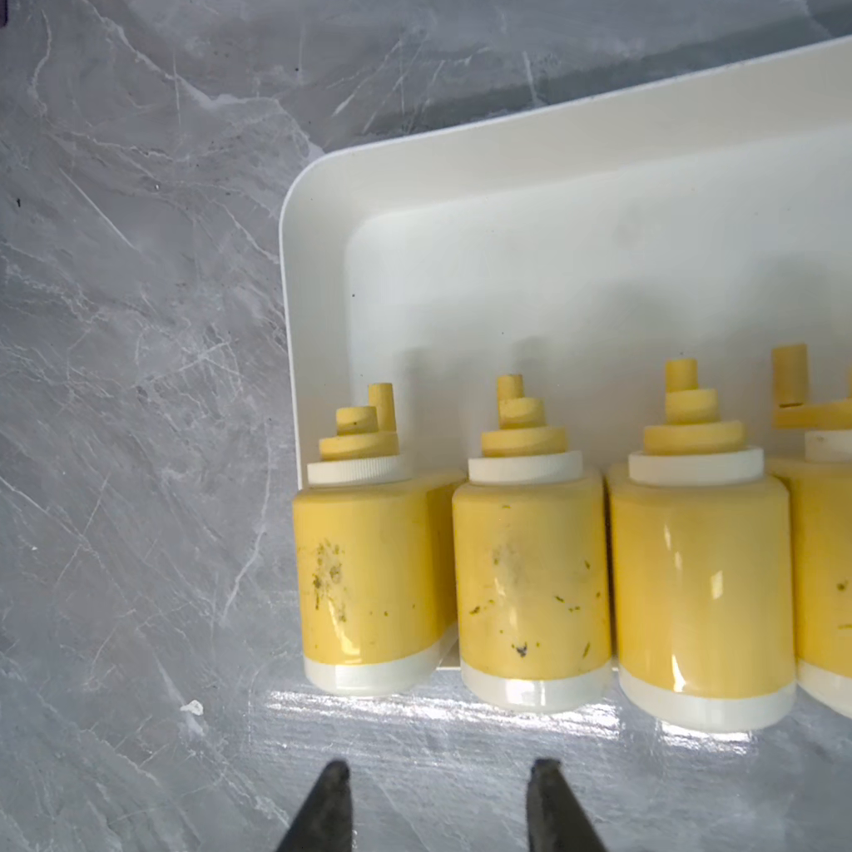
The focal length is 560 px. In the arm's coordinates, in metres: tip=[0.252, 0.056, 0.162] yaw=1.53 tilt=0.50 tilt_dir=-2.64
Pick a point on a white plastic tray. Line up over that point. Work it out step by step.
White plastic tray: at (611, 182)
Spot straight below the gripper: (507, 656)
Gap right in the image ~ 0.027 m
Gap up in the image ~ 0.153 m
Image right, in the arm's axes = (cos(yaw), sin(yaw)) = (cos(1.53), sin(1.53)) = (0.041, 0.999)
Image up, in the arm's axes = (-sin(yaw), cos(yaw)) = (-0.999, 0.041)
Move = gap right * image right + gap up * image up = 0.027 * (0.041, 0.999) + 0.153 * (-0.999, 0.041) = (-0.152, 0.033) m
Goal = tip + move = (0.252, 0.056) + (-0.152, 0.033) = (0.100, 0.089) m
Distance to move = sqrt((-0.152)**2 + 0.033**2) = 0.156 m
Lined up before the move (within 0.02 m)? 0.156 >= 0.02, so no
